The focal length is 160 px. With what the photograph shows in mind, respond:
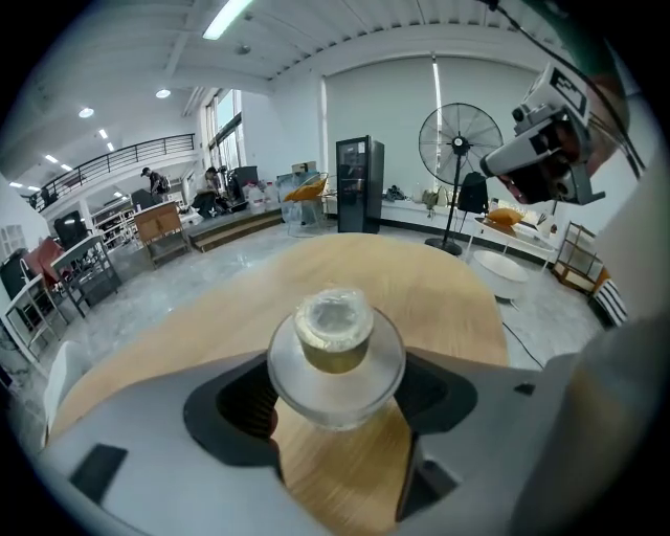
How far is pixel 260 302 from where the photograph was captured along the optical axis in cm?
24.9

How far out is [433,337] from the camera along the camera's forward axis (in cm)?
17.7

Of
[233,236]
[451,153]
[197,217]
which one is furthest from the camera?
[197,217]

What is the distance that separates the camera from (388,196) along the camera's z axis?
2.068 m

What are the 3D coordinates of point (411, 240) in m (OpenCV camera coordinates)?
(0.957, -0.341, 1.793)

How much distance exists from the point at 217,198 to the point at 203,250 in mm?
1474

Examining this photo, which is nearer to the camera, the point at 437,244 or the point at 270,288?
the point at 270,288

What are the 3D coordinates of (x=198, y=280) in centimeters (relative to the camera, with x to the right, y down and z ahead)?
(-124.2, 10.9, 119.6)

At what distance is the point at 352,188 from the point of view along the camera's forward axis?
1572mm

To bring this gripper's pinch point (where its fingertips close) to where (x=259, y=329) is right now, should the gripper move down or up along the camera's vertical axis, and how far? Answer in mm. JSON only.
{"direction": "down", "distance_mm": 31}

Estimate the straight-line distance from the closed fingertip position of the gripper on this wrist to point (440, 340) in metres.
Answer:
0.149

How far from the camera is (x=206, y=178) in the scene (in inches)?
87.98

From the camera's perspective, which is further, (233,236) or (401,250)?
(233,236)

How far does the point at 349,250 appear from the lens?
16.49 inches

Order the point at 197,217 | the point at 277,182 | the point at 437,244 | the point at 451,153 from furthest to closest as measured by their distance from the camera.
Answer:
the point at 197,217, the point at 277,182, the point at 437,244, the point at 451,153

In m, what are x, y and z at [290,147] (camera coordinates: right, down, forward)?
(-0.811, -2.303, 2.515)

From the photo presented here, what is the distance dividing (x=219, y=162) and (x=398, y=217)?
6648mm

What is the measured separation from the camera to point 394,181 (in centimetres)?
209.2

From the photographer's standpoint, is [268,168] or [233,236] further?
[268,168]

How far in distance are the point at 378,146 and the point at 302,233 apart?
1.416 m

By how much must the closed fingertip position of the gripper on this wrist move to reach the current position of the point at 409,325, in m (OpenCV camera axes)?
(0.098, 0.025, 0.089)

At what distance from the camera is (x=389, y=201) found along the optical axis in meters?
2.091

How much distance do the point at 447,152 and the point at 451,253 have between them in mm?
1010

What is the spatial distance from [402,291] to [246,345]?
25.5 centimetres

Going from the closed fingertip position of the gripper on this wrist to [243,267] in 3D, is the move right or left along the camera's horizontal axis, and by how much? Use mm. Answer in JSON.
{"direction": "left", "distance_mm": 845}

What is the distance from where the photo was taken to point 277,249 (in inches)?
65.82

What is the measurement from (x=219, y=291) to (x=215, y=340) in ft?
0.421
